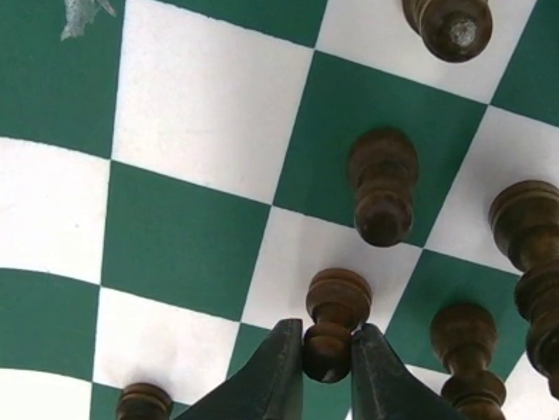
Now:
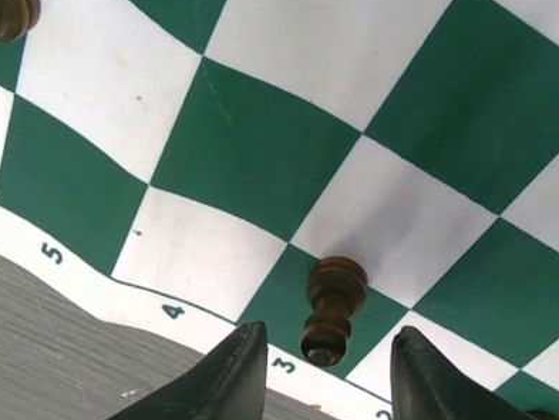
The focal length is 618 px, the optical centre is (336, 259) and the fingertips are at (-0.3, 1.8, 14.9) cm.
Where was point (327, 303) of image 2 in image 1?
out of view
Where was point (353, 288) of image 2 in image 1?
[149, 410]
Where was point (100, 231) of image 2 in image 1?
out of view
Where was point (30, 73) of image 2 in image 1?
out of view
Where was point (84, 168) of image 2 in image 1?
out of view
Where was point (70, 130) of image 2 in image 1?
out of view
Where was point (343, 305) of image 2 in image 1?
out of view
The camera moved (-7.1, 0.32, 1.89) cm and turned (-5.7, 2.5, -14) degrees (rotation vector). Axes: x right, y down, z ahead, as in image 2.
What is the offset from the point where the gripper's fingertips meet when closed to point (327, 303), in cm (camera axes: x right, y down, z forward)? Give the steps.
In image 1: out of view, so can't triangulate
Depth by eye ≈ 15.1 cm
Right of the camera = (x - centre x) * depth / focal length = (327 - 336) * 15.1 / 618 = -0.2 cm
Down from the camera = (y - centre y) * depth / focal length = (303 - 259) * 15.1 / 618 = 1.1 cm
Offset = (right, down, depth) - fingertips = (-0.2, 1.1, 15.1) - (-0.3, 1.8, 14.9) = (0.1, -0.7, 0.2) cm
Is that point where the fingertips would close? maybe
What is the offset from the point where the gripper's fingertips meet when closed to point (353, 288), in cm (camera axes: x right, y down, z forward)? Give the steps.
In image 1: (149, 410)
Lens distortion: small
Corrected for the turn = (149, 410) rotated by (5.7, -2.5, 14) degrees = (99, 296)
Shift in x = 99 - 353 = -254 px
Pixels from centre = 99 - 336 = -237 px
Depth = (focal length * move right - pixels from centre * move ahead) / shift = (618 * (-7.1) - (-237) * 1.89) / (-254) = (-4387.8 - (-447.93)) / (-254) = -3939.87 / (-254) = 15.5 cm
Right of the camera = (x - centre x) * depth / focal length = (353 - 336) * 15.5 / 618 = 0.4 cm
Down from the camera = (y - centre y) * depth / focal length = (288 - 259) * 15.5 / 618 = 0.7 cm
Offset = (right, down, depth) - fingertips = (0.4, 0.7, 15.5) - (-0.3, 1.8, 14.9) = (0.7, -1.1, 0.6) cm
Is that point where the fingertips would close? maybe
